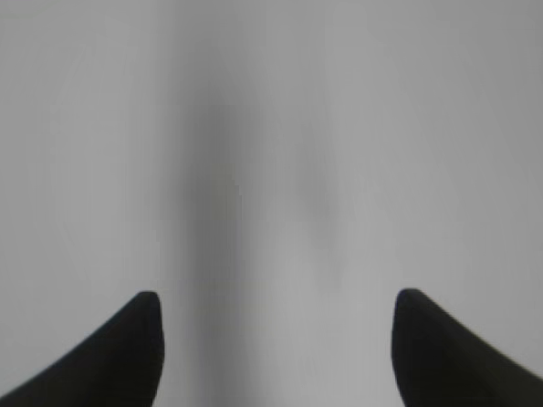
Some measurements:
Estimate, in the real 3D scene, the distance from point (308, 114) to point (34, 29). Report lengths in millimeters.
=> Approximately 252 millimeters.
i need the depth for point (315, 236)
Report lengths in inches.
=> About 13.2 inches.
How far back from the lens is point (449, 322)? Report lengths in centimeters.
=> It's 9.8 centimeters away.
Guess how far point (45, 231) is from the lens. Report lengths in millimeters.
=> I'd estimate 374 millimeters.
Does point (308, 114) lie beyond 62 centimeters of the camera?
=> no
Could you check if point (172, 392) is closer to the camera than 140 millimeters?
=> no
